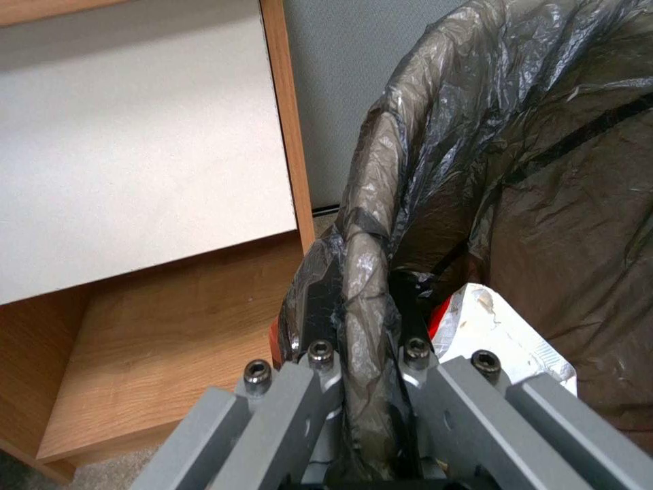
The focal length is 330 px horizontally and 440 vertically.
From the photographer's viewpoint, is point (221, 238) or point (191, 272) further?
point (191, 272)

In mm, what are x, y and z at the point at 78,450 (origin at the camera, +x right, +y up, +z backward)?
(-311, -192, -416)

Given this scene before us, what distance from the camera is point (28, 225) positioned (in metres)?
0.232

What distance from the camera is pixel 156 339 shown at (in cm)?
48.3

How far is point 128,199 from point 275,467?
0.700ft

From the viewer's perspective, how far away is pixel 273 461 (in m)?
0.071

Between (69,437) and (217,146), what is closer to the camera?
(217,146)

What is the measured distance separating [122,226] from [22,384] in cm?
31.9

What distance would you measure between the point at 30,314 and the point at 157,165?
0.374m

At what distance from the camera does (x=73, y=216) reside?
9.18 inches

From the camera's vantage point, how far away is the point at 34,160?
200 mm

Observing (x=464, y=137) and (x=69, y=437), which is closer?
(x=464, y=137)

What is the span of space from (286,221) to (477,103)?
166 mm

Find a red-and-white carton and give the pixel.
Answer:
(489, 320)

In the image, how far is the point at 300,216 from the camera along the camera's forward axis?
28.1 centimetres

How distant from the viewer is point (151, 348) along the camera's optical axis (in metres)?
0.476

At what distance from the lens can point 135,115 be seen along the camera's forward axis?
193 mm

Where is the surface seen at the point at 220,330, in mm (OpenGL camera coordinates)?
(-154, -92, -482)
